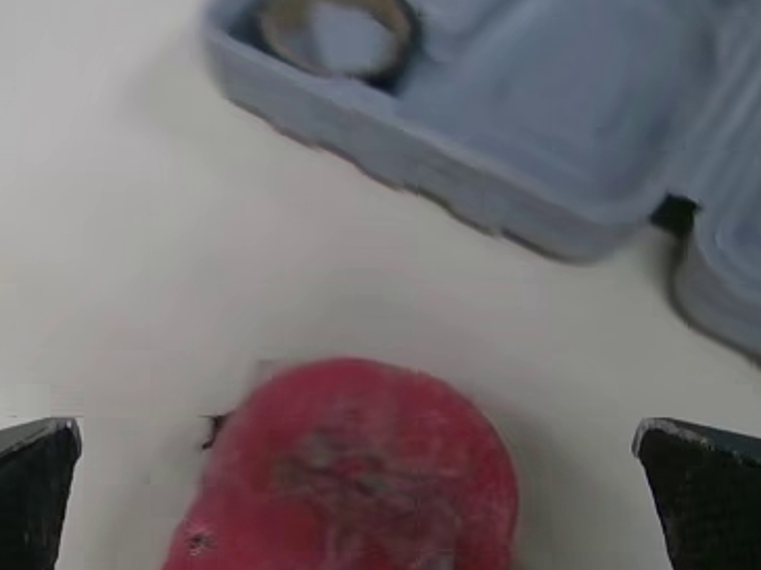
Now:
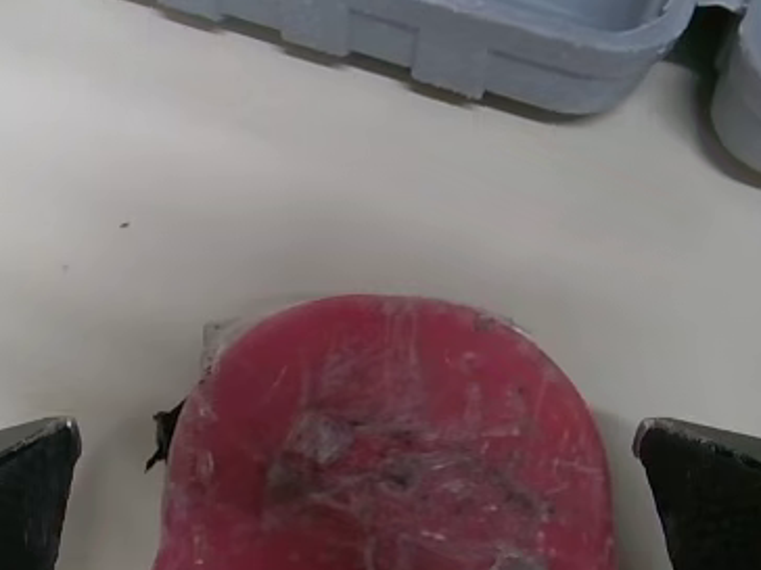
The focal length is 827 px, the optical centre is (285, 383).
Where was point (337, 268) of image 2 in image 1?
[361, 340]
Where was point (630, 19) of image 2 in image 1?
[621, 193]
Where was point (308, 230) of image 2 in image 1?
[347, 309]
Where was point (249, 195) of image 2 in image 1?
[310, 276]
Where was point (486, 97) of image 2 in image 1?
[504, 233]
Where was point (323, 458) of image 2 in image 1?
[315, 464]
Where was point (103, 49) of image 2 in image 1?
[227, 150]
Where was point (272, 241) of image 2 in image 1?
[319, 312]
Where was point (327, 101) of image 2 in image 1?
[383, 216]
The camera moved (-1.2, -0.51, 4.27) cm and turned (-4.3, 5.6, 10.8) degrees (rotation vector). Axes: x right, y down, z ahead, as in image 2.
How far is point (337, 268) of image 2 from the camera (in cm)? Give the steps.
Same point in image 1: (361, 340)
Lens distortion: small
Corrected for the turn = (361, 340) rotated by (4.3, -5.6, -10.8) degrees = (265, 272)
Disparity in x = 265 - 337 = -72 px
Pixels from centre = 265 - 285 = -20 px
Depth = (focal length * move right - pixels from centre * move ahead) / disparity = (827 * (-1.2) - (-20) * 4.27) / (-72) = (-992.4 - (-85.4)) / (-72) = -907 / (-72) = 12.6 cm
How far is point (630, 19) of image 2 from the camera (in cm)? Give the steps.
Same point in image 1: (621, 193)
Lens distortion: small
Corrected for the turn = (621, 193) rotated by (4.3, -5.6, -10.8) degrees = (491, 82)
Disparity in x = 491 - 630 = -139 px
Pixels from centre = 491 - 285 = 206 px
Depth = (focal length * move right - pixels from centre * move ahead) / disparity = (827 * (-1.2) - 206 * 4.27) / (-139) = (-992.4 - 879.62) / (-139) = -1872.02 / (-139) = 13.5 cm
